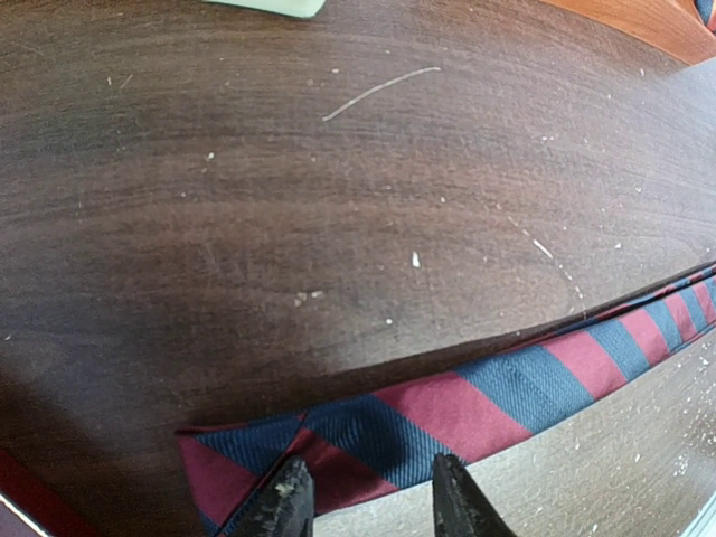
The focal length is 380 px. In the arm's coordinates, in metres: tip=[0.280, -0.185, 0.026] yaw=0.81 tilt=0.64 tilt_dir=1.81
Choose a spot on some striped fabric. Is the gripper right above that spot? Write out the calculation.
Striped fabric: at (369, 446)
Going straight down, the gripper lands at: (354, 453)
Offset right in the picture ≈ 0.006 m
Offset up in the picture ≈ 0.001 m
Picture right, in the arm's axes = (cos(yaw), sin(yaw)) = (cos(0.81), sin(0.81)) = (0.689, 0.724)
Picture up, in the arm's axes = (-sin(yaw), cos(yaw)) = (-0.724, 0.689)
Move = offset right * picture right + offset up * picture up = 0.006 * (0.689, 0.724) + 0.001 * (-0.724, 0.689) = (0.003, 0.005) m
Goal = tip + move = (0.280, -0.185) + (0.003, 0.005) = (0.283, -0.180) m
Length of the move = sqrt(0.003^2 + 0.005^2) = 0.006 m
Lined up (within 0.02 m)? 0.006 < 0.02, so yes
